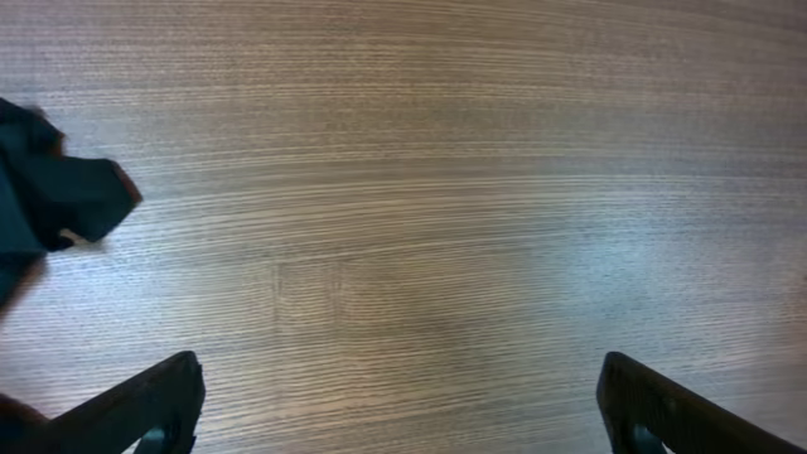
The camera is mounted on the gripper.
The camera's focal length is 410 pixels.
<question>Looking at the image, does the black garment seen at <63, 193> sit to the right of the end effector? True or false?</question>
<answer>False</answer>
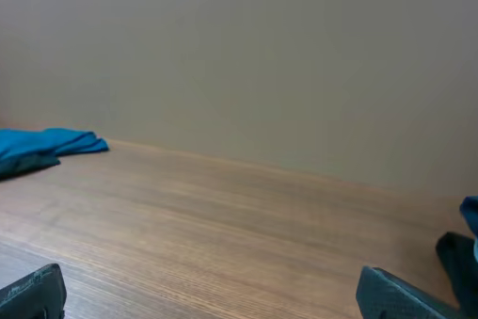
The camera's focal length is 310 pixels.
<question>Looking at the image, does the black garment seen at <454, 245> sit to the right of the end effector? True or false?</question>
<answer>True</answer>
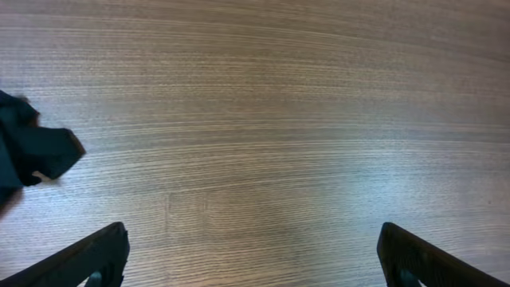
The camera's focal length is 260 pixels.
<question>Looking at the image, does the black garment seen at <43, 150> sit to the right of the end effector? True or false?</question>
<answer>False</answer>
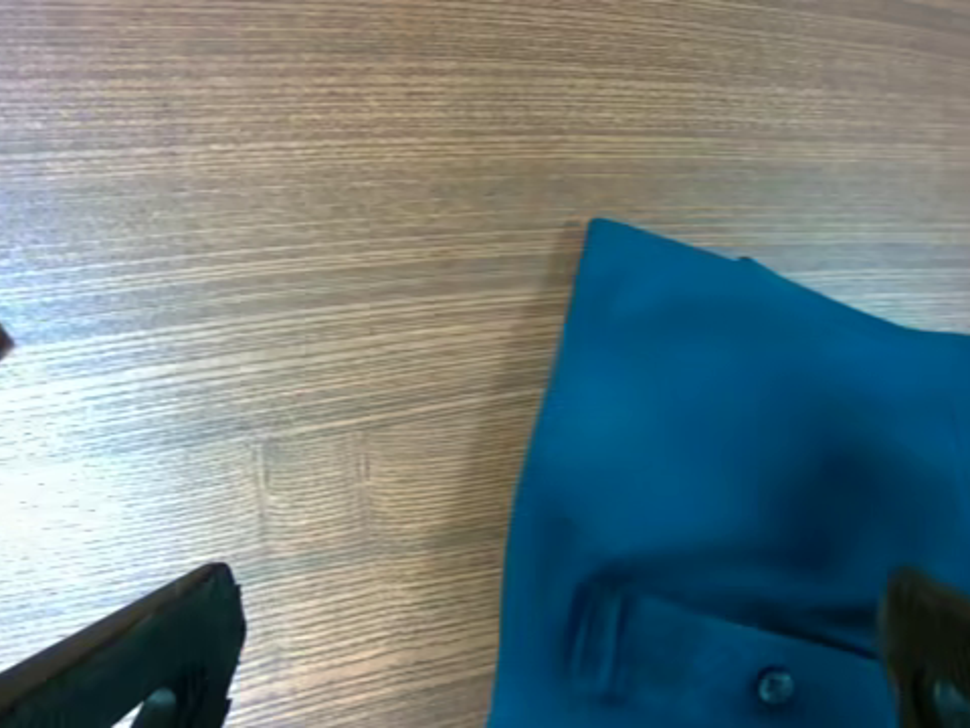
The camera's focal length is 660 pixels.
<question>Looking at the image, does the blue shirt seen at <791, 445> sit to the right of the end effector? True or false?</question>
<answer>True</answer>
